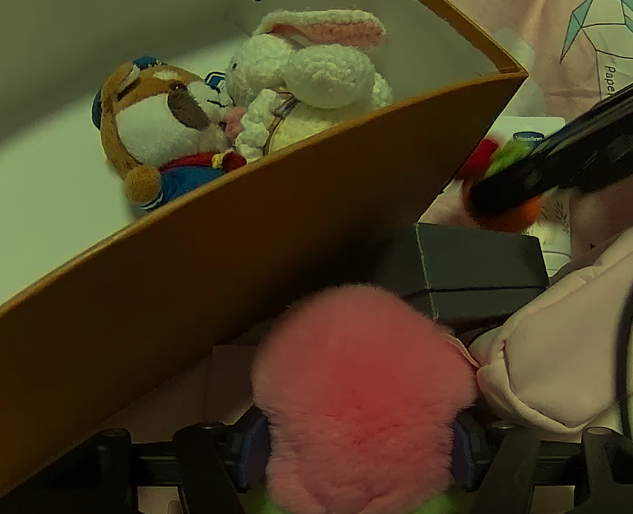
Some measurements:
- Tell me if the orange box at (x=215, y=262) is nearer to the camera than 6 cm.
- No.
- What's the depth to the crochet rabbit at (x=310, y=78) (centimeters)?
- Roughly 16.1 cm from the viewpoint.
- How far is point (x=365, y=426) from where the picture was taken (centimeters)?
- Point (x=365, y=426) sits about 10.6 cm away.
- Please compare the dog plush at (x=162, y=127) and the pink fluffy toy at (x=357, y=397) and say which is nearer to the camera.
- The nearer one is the pink fluffy toy.
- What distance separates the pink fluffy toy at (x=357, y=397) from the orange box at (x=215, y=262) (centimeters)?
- That's roughly 5.3 cm.
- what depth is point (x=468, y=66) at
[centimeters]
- Approximately 15.9 cm.
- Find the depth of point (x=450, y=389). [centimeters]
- Around 11.5 cm.
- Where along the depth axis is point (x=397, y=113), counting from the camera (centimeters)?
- Around 11.8 cm.
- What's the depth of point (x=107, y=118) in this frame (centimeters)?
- Estimated at 17.0 cm.
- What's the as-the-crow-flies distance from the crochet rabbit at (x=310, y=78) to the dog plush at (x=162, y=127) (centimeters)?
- Somewhere around 6.2 cm.
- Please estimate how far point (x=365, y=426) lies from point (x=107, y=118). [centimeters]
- Around 16.0 cm, point to point.
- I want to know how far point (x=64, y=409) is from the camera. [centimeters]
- The camera is 12.8 cm from point (x=64, y=409).
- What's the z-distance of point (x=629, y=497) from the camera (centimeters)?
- 5.3 cm or so.
